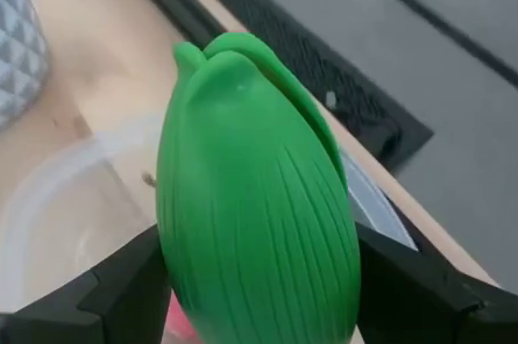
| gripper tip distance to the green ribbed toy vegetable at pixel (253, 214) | 40 millimetres |
